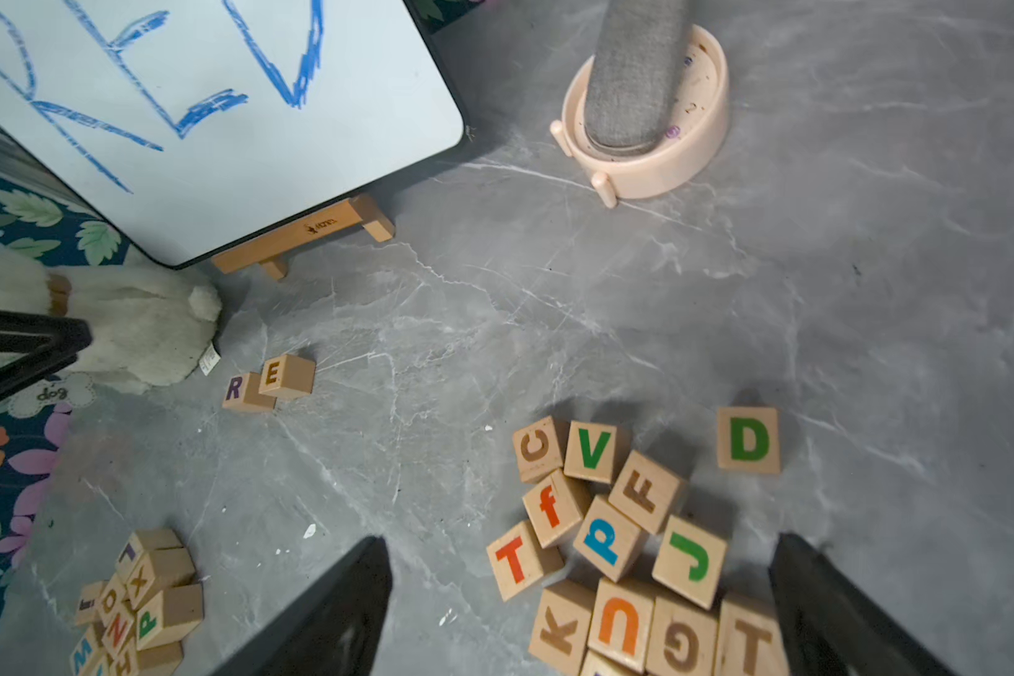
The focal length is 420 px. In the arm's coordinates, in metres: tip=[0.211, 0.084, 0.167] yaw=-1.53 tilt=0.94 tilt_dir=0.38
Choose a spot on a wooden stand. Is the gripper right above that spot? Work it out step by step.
Wooden stand: pixel (358, 210)
Where the gripper would land: (681, 535)
Error right in the image ~ -0.256 m
Error up in the image ~ 0.243 m
Image right, in the arm's axes = (cos(yaw), sin(yaw)) = (cos(-1.53), sin(-1.53)) = (0.041, -0.999)
Image up, in the arm's axes = (-sin(yaw), cos(yaw)) = (0.999, 0.041)
Move = error right * image right + error up * image up = -0.256 * (0.041, -0.999) + 0.243 * (0.999, 0.041) = (0.232, 0.266) m
New position = tip + move = (0.211, 0.084) + (0.232, 0.266) = (0.443, 0.350) m
Length of the move = sqrt(0.232**2 + 0.266**2) = 0.353 m
Lined up (within 0.02 m)? 0.353 >= 0.02, so no
